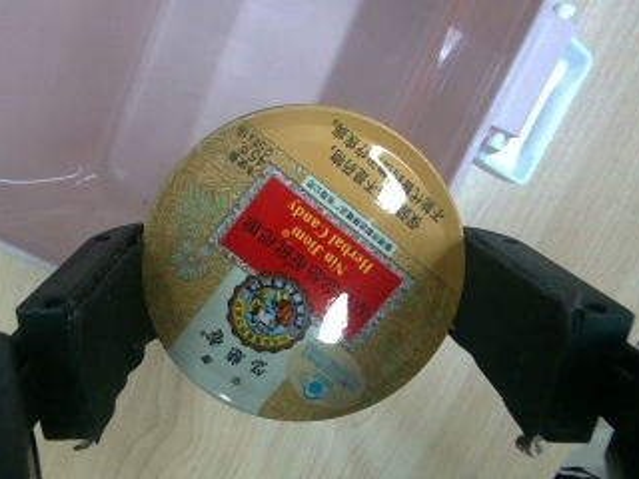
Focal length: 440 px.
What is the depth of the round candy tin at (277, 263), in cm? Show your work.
True size ≈ 6.8 cm
Edges: (144, 263), (464, 263)
Apparent size = 464 - 144 = 320 px
Distance from the camera = focal length × true size / apparent size = 440 × 6.8 / 320 = 9.3 cm
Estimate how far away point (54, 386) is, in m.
0.069
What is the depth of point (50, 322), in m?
0.065
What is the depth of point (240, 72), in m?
0.241
